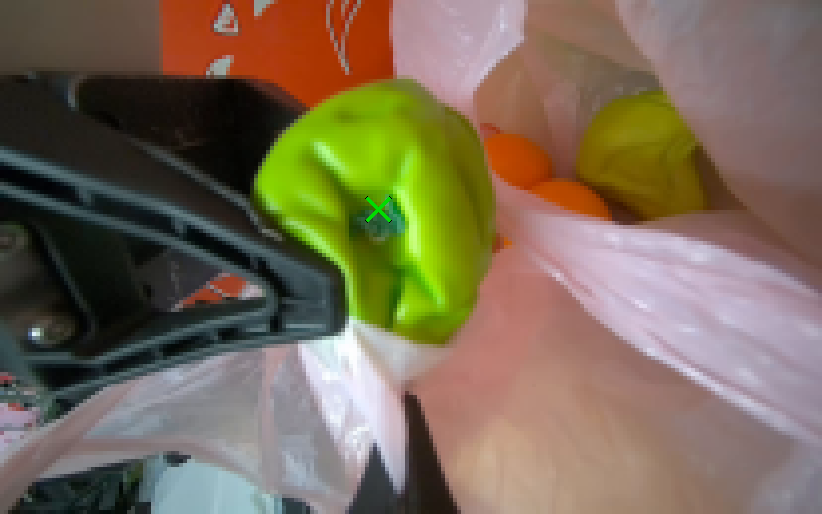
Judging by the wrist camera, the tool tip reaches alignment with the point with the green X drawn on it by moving up.
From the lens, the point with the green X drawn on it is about 7cm away.
